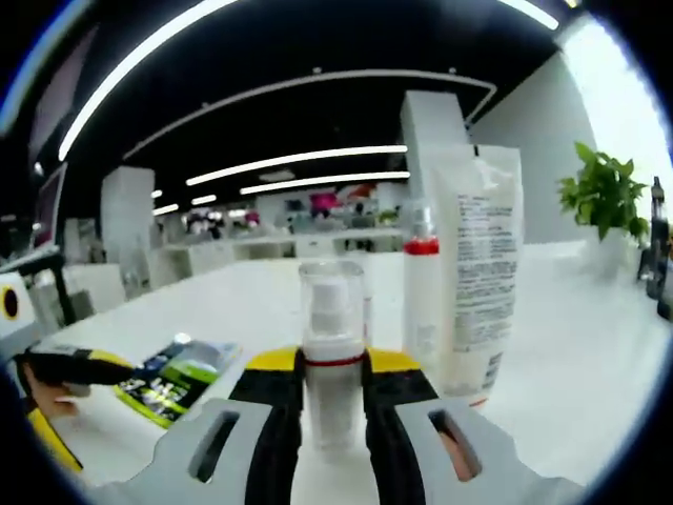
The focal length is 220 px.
- pixel (376, 315) z-depth (m): 0.378
- pixel (183, 312) → pixel (508, 347) length (m): 0.603
- pixel (450, 114) camera depth (m): 2.059
- camera range to pixel (508, 347) (m): 0.197
- lens-to-pixel (158, 304) distance (m): 0.453
- pixel (435, 76) to pixel (158, 304) straight line (m): 3.041
- farther one between pixel (183, 312) and pixel (306, 281): pixel (183, 312)
- pixel (376, 315) distance from pixel (306, 281) (m): 0.312
